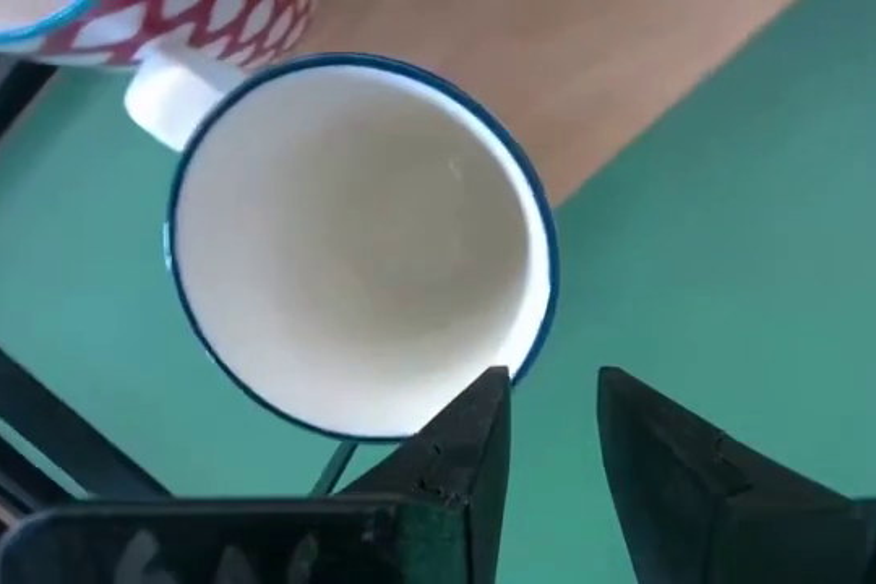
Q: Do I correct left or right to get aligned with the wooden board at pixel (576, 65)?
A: Confirmed: right.
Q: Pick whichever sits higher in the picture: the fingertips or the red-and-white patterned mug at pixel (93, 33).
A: The red-and-white patterned mug at pixel (93, 33) is higher in the picture.
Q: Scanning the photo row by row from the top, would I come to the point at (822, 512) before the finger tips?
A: No.
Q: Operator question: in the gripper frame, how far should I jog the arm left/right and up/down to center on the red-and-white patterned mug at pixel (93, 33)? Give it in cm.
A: It's 9.6 cm left and 7.0 cm up.
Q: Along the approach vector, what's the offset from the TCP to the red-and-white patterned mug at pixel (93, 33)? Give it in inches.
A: 0.9 in.
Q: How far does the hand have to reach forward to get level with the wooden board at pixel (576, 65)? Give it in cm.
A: 11.2 cm forward.
